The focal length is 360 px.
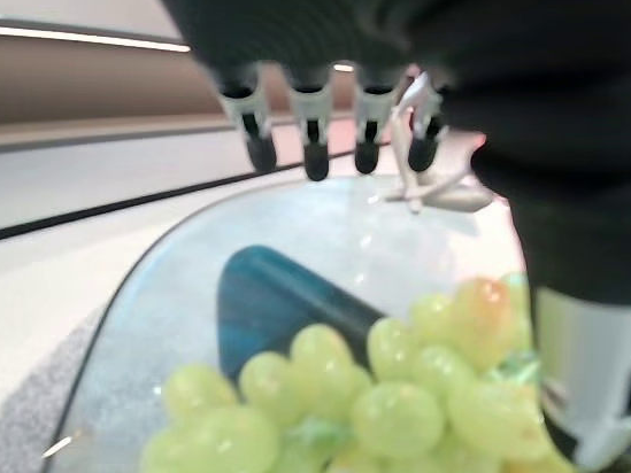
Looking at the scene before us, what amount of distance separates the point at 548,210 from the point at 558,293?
0.017 meters

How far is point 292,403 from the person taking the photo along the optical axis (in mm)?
110

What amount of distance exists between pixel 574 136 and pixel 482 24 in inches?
0.72

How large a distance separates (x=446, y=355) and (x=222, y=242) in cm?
21.5

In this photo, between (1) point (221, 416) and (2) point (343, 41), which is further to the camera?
(1) point (221, 416)

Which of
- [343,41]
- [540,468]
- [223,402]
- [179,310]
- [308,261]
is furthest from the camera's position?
[308,261]

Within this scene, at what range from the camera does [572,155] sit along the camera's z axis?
0.045 meters

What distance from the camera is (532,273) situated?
0.192 ft

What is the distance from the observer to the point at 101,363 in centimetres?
16.4

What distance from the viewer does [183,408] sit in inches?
4.69

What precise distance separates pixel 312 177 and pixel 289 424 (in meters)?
0.098

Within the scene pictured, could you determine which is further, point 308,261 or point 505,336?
point 308,261

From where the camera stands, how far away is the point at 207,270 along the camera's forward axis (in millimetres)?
254

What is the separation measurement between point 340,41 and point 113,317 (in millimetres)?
174

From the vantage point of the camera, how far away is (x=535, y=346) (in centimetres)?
6.5

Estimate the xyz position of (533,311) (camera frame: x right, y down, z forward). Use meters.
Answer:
(0.040, 0.014, 0.062)

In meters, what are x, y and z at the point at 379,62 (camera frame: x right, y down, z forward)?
(0.015, -0.039, 0.084)

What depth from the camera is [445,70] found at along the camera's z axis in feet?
0.192

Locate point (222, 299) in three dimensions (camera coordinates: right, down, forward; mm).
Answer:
(-60, 40, 233)

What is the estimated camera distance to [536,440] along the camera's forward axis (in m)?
0.087

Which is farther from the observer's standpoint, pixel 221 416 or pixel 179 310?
pixel 179 310

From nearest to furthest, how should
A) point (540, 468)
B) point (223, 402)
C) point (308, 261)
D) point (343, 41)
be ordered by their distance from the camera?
point (343, 41)
point (540, 468)
point (223, 402)
point (308, 261)
